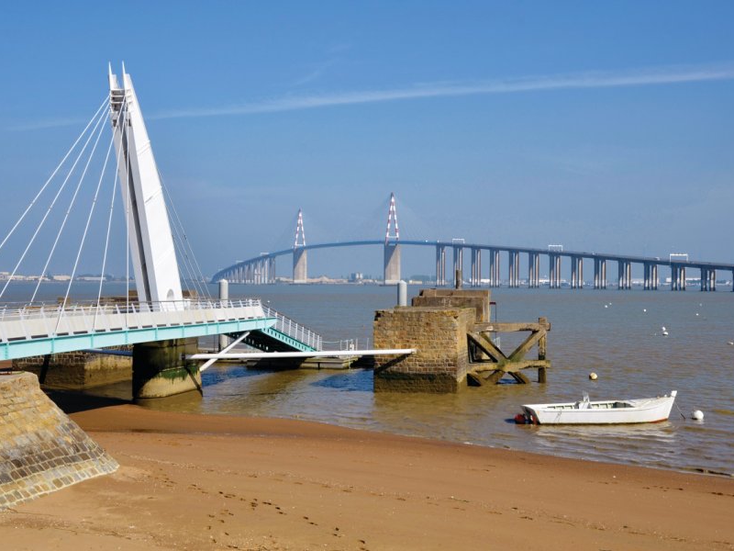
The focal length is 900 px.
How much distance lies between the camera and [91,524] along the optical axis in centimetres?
1045

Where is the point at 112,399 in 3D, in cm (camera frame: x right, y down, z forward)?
(-728, 353, 2554)

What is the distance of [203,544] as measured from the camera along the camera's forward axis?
33.1ft

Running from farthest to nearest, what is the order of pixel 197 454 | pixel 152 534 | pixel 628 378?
pixel 628 378 → pixel 197 454 → pixel 152 534

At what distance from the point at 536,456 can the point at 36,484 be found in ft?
33.0

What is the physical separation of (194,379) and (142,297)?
2898mm

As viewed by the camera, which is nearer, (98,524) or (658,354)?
(98,524)

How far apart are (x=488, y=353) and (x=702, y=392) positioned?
6843 millimetres

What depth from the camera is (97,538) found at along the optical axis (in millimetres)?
9985

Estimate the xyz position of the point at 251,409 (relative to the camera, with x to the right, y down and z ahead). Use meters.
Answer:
(-3.16, 3.67, 24.59)

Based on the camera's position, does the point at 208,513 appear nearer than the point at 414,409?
Yes

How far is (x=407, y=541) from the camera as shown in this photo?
10.8 m

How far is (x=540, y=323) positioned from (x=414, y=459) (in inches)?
610

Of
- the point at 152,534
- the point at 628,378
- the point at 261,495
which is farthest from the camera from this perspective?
the point at 628,378

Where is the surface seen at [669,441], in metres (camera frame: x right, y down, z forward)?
(6.74, 3.70, 20.16)

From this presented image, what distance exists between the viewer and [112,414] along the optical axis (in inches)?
878

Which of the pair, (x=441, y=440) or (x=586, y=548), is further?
(x=441, y=440)

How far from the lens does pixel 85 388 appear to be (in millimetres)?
28045

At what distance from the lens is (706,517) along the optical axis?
13029mm

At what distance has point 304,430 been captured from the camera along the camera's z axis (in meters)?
20.9

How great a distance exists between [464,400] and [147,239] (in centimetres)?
1020

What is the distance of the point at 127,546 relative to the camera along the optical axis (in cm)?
980

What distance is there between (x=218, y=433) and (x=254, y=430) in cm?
109
